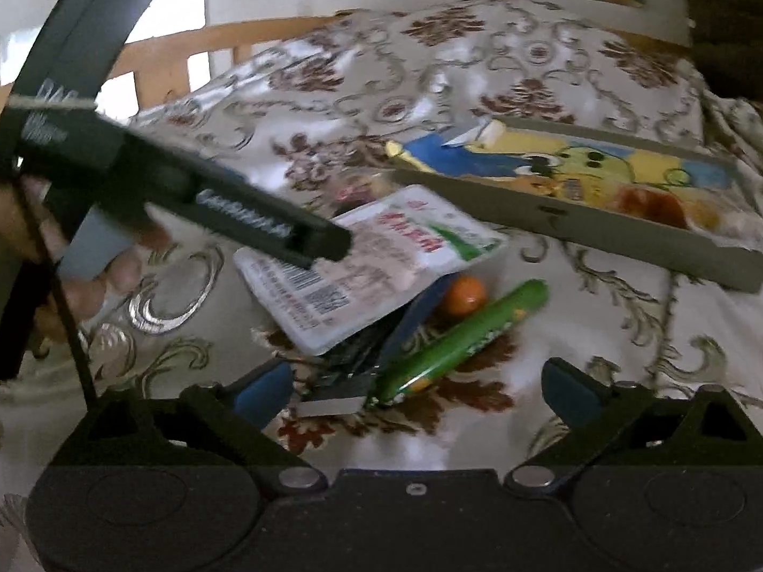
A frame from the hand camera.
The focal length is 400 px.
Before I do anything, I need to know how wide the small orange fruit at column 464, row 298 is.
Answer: 2.1 cm
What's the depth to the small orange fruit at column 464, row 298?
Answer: 23.3 cm
